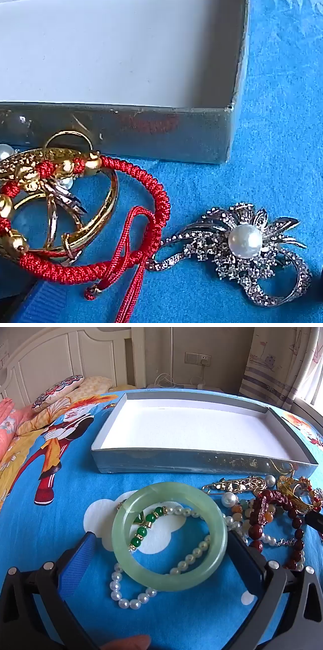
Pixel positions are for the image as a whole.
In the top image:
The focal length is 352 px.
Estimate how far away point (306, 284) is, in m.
0.115
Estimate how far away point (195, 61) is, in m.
0.188
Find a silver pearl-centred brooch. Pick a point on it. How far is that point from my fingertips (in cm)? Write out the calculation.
Where the fingertips would meet: pixel (199, 269), depth ≈ 12.9 cm
Silver pearl-centred brooch: pixel (242, 250), depth ≈ 11.5 cm
Ahead = object depth - fingertip depth = 11.5 - 12.9 = -1.4 cm
Right of the fingertips ≈ 1.5 cm
Down from the fingertips ≈ -1.0 cm
Straight-line distance = √(ahead² + right² + down²) = √((-1.4)² + 1.5² + (-1.0)²) = 2.3 cm
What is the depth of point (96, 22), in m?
0.220
